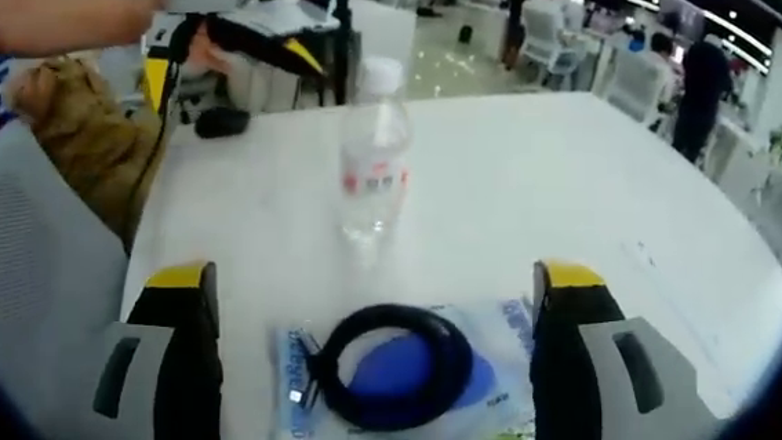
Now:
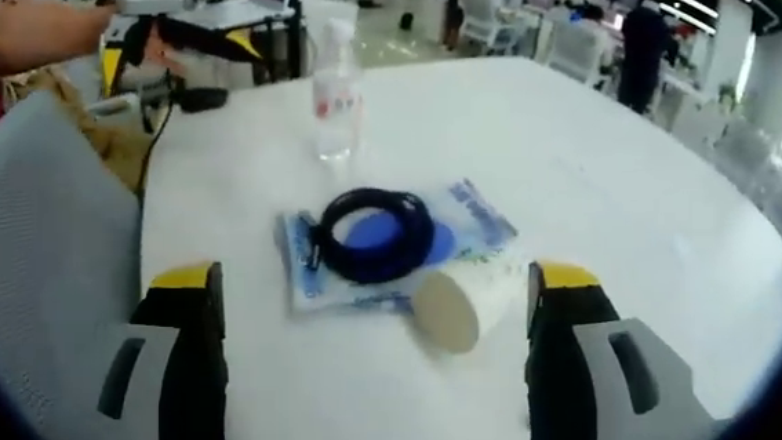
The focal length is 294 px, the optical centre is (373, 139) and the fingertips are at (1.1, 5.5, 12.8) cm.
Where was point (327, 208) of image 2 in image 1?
[337, 327]
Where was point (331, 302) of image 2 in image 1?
out of view
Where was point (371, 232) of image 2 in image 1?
[390, 363]
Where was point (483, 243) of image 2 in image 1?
[525, 387]
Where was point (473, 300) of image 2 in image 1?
out of view
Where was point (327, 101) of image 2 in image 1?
[357, 177]
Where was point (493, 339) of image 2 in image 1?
out of view
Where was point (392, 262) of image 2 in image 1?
[409, 409]
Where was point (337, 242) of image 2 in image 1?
[340, 382]
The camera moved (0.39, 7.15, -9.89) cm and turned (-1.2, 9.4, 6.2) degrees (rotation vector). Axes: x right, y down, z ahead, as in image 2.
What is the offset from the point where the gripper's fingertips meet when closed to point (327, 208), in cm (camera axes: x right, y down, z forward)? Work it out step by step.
Match in image 1: (337, 327)
Lens distortion: too large to triangulate
Depth by eye ≈ 28.1 cm
Right of the camera ≈ -4.5 cm
Down from the camera ≈ 6.9 cm
From the fingertips = (right, down, depth) - fingertips = (-4.5, 6.9, 28.1) - (1.1, 5.5, 12.8) = (-5.6, 1.4, 15.3) cm
Between the fingers? no
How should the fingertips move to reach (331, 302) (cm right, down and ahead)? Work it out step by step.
Match in image 1: out of view, so can't triangulate
Depth by eye ≈ 20.2 cm
Right of the camera ≈ -3.2 cm
Down from the camera ≈ 12.8 cm
From the fingertips = (right, down, depth) - fingertips = (-3.2, 12.8, 20.2) - (1.1, 5.5, 12.8) = (-4.3, 7.3, 7.4) cm
Between the fingers? no
